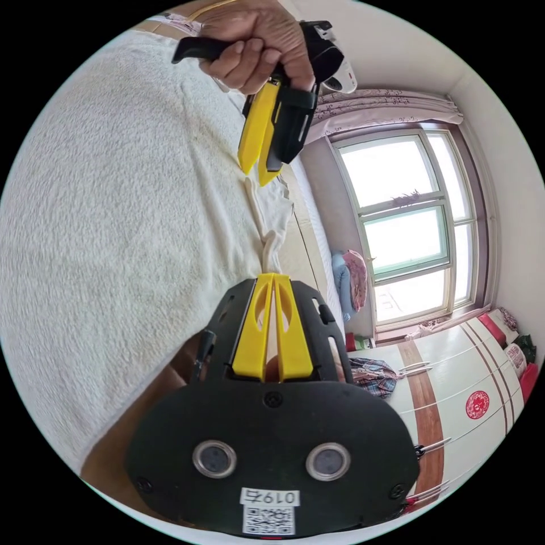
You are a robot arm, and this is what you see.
Operator: Is the distance from the camera to point (150, 388) greater than the distance to point (397, 208)? Reply YES or NO.
Robot: NO
Operator: Find out if point (169, 185) is farther than 90 mm from the camera
Reply YES or NO.
Robot: YES
Operator: Please estimate how far point (397, 208) lies from point (220, 246).
Robot: 3082 mm
Operator: I'd like the distance from the camera to point (136, 338).
Robot: 79 mm
Operator: Depth to point (376, 386), please.
Robot: 1524 mm
